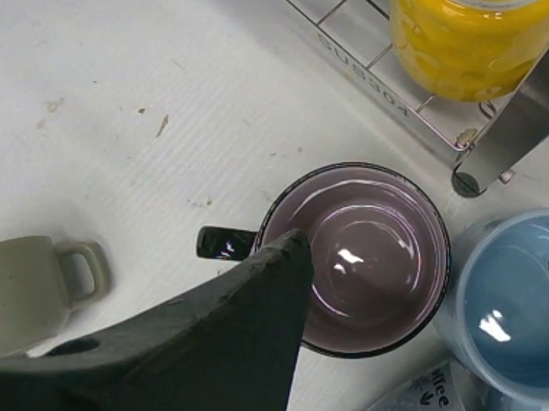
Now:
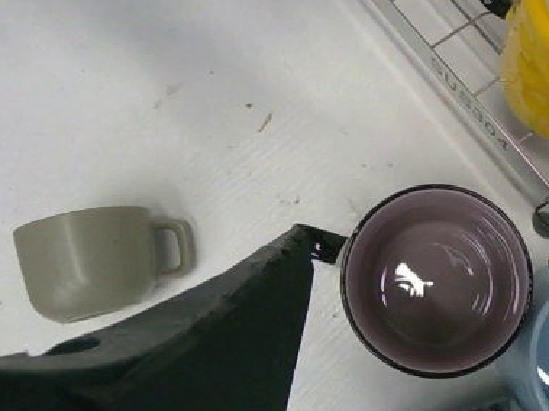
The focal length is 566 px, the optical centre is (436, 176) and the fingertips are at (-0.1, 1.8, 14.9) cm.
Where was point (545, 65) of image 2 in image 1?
[429, 28]
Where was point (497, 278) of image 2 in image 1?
[421, 245]
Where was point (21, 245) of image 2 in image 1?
out of view
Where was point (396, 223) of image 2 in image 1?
[311, 208]
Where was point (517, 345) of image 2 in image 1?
[446, 307]
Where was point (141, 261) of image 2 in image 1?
[48, 292]
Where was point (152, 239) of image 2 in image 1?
[58, 267]
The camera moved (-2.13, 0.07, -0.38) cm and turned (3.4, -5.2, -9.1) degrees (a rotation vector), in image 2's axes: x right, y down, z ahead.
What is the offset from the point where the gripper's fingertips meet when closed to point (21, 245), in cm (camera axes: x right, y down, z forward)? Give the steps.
Same point in image 1: out of view, so can't triangulate
Depth by eye ~ 29.2 cm
Right of the camera ~ -21.8 cm
Down from the camera ~ 3.6 cm
Offset = (right, down, depth) - fingertips = (-21.8, 3.6, 29.2) - (-0.1, 1.8, 14.9) = (-21.7, 1.8, 14.3) cm
Is that point where the fingertips would close? no
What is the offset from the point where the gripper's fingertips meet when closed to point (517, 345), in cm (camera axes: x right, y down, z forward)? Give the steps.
Same point in image 1: (446, 307)
Lens distortion: small
Corrected for the turn = (446, 307) rotated by (-3.4, 5.2, 9.1) degrees = (474, 347)
Shift in x = 474 - 517 = -43 px
Pixels from centre = 474 - 436 = 38 px
Depth = (focal length * move right - pixels from centre * move ahead) / shift = (566 * (-2.13) - 38 * (-0.38)) / (-43) = (-1205.58 - (-14.44)) / (-43) = -1191.14 / (-43) = 27.7 cm
Right of the camera = (x - centre x) * depth / focal length = (517 - 436) * 27.7 / 566 = 4.0 cm
Down from the camera = (y - centre y) * depth / focal length = (345 - 176) * 27.7 / 566 = 8.3 cm
Offset = (right, down, depth) - fingertips = (4.0, 8.3, 27.7) - (-0.1, 1.8, 14.9) = (4.1, 6.5, 12.8) cm
Is that point where the fingertips would close? no
